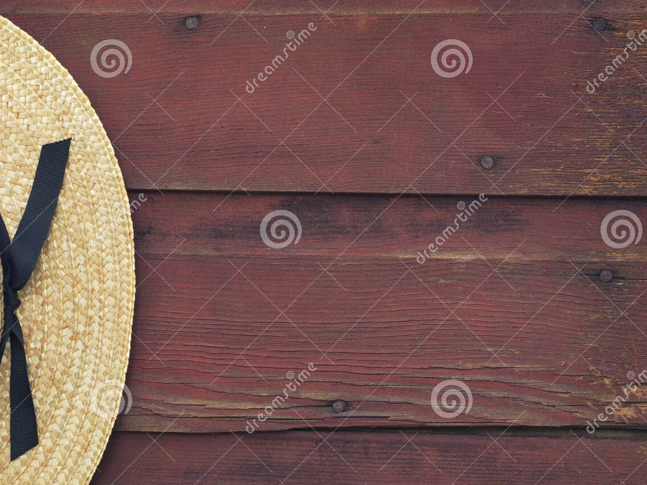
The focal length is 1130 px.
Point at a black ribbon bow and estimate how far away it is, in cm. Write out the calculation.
Position in the image: (16, 280)
Edge pixels: (10, 457), (43, 147)
Size in pixels = sqrt((43 - 10)^2 + (457 - 147)^2) = 312 px
Actual size: about 17.8 cm
Distance from the camera = focal length * actual size / size in pixels = 1130 * 17.8 / 312 = 64.5 cm
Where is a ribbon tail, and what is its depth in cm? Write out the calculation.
Position in the image: (38, 213)
Edge pixels: (15, 289), (66, 138)
Size in pixels = sqrt((66 - 15)^2 + (289 - 138)^2) = 159 px
Actual size: about 9.1 cm
Distance from the camera = focal length * actual size / size in pixels = 1130 * 9.1 / 159 = 64.7 cm
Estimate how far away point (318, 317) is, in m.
0.671
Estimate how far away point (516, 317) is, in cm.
66.6
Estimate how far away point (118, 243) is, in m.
0.653
